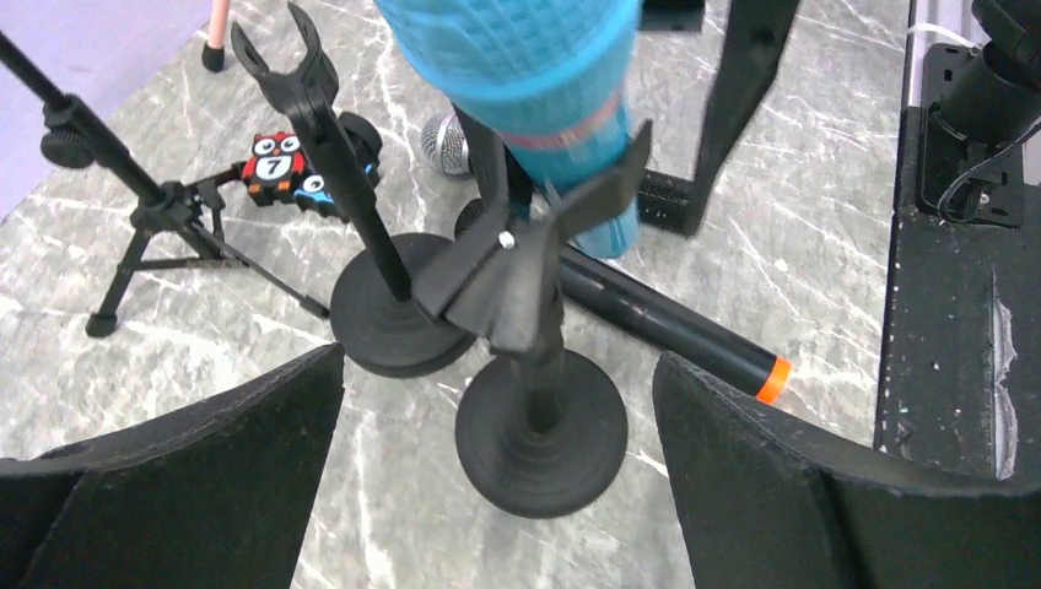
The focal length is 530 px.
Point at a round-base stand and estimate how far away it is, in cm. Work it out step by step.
Position in the image: (540, 469)
Endpoints: (457, 444), (627, 428)
Apparent size = sqrt((627 - 457)^2 + (444 - 428)^2) = 171 px
Actual size ≈ 10.6 cm
Depth = focal length * actual size / apparent size = 530 * 10.6 / 171 = 32.9 cm
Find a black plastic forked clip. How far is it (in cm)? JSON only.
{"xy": [486, 285], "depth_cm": 14.8}
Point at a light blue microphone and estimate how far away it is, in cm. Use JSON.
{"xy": [526, 58], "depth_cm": 8.3}
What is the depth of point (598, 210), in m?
0.158
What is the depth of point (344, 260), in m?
0.418
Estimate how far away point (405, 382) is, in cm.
36.6
